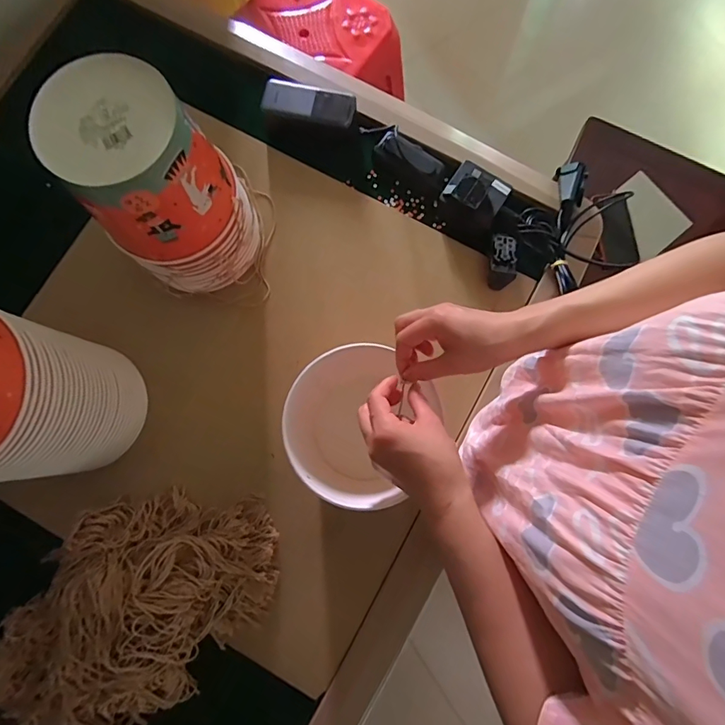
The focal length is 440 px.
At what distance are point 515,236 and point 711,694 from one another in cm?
53.0

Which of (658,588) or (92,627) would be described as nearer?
(658,588)

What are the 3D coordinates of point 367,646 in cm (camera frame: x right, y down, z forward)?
(0.6, 34.7, 53.5)

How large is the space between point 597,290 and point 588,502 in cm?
19.8

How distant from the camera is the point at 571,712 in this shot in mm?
278

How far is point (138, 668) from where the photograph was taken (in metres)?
0.45

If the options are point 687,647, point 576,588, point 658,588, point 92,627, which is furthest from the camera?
point 92,627

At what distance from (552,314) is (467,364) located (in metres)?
0.08

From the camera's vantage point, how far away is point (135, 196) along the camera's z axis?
401 millimetres

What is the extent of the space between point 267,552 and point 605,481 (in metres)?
0.40

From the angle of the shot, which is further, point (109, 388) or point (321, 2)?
point (321, 2)

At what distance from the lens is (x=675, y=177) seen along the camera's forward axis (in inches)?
38.45

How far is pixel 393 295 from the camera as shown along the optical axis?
0.61 m

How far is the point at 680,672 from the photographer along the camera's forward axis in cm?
19.7

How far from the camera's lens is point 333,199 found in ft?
2.00

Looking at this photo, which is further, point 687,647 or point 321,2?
point 321,2

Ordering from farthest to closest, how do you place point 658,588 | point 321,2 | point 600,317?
point 321,2, point 600,317, point 658,588

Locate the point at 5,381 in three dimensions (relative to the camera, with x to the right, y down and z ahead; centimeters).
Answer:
(-29.0, 1.5, 35.7)

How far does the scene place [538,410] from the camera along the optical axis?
0.39 metres

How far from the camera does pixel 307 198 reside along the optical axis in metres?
0.62

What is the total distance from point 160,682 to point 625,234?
42.60 inches

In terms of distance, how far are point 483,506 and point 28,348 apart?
0.43 m

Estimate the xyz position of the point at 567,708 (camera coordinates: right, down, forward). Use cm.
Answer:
(13.2, 22.3, 28.3)
